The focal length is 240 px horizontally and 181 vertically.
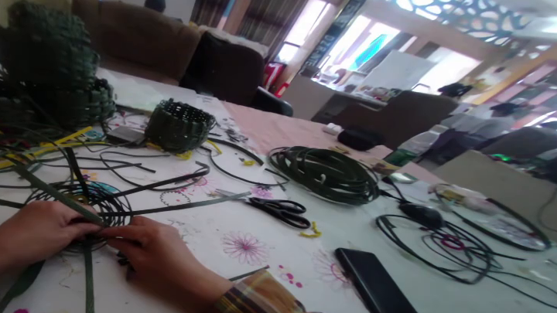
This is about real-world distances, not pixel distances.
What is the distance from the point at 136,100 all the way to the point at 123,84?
16.9 cm

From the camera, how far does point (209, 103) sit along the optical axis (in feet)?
3.565

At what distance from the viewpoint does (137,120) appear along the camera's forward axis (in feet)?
2.085

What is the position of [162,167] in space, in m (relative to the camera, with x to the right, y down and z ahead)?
(-0.226, 0.017, 0.469)

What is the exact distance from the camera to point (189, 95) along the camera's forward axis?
3.541 feet

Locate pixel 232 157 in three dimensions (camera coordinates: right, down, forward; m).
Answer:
(-0.113, -0.001, 0.660)

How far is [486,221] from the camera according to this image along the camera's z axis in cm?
102.7

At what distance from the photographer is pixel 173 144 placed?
53.2 cm

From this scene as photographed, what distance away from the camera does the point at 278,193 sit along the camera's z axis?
0.577 metres

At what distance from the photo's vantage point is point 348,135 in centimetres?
130.0

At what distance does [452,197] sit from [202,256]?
1.041 meters

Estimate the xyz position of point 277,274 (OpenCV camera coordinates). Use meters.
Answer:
(0.007, 0.220, 0.342)

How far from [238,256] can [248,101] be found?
1678 mm

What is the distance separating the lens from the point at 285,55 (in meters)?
6.129

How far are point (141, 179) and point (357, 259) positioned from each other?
0.429 m

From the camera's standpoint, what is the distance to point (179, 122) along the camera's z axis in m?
0.505

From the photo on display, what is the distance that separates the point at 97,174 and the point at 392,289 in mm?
548
